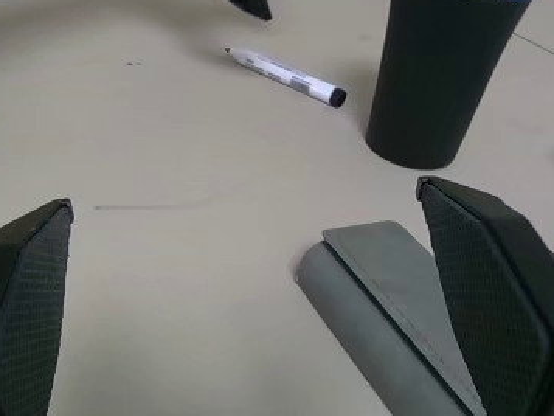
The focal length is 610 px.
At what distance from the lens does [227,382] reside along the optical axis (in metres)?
0.256

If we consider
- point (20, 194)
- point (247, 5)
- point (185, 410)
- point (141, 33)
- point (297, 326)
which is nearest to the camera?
point (185, 410)

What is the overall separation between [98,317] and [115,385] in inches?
1.50

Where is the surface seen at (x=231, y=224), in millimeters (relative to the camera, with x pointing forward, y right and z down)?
(340, -26, 9)

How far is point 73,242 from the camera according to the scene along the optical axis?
30.7 centimetres

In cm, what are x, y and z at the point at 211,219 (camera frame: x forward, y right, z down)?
(34.1, -3.7, 0.6)

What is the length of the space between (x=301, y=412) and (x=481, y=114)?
1.081 feet

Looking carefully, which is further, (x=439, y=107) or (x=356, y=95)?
(x=356, y=95)

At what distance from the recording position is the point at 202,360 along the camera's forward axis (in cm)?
26.3

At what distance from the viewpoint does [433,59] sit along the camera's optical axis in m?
0.365

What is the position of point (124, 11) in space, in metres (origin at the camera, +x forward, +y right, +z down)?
(0.571, -0.147, -0.191)

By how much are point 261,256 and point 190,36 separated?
299 mm

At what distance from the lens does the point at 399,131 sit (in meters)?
0.402

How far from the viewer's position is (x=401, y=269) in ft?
0.933

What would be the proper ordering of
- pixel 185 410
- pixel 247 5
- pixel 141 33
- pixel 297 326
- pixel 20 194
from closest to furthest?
pixel 185 410, pixel 297 326, pixel 20 194, pixel 247 5, pixel 141 33

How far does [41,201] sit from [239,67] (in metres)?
0.234

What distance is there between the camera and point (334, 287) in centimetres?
28.6

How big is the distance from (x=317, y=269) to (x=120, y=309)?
9.4 cm

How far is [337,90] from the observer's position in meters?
0.469

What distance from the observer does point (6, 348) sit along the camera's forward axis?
8.6 centimetres

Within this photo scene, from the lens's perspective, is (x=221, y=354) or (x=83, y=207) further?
(x=83, y=207)

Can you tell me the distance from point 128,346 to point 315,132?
0.230m
